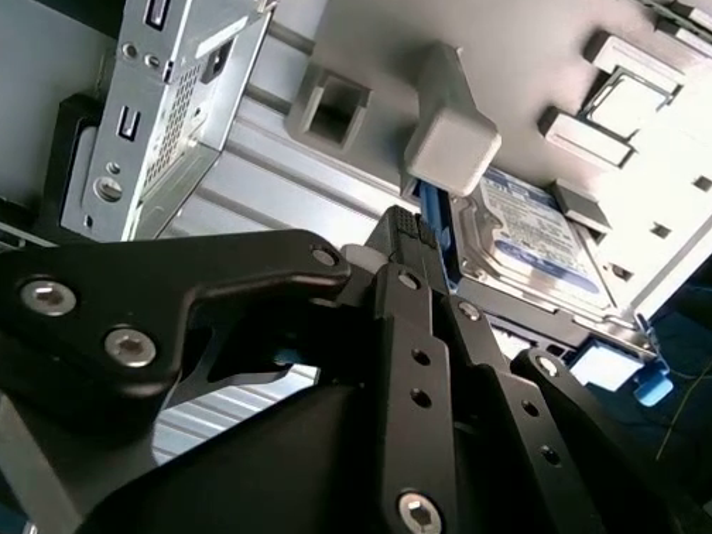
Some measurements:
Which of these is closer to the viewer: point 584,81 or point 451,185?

Point 451,185

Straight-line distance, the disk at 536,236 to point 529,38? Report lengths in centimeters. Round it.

12 centimeters

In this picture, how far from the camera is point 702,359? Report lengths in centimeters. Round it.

143 centimeters

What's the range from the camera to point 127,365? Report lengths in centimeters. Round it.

7 centimeters

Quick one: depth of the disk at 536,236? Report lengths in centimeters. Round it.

29 centimeters

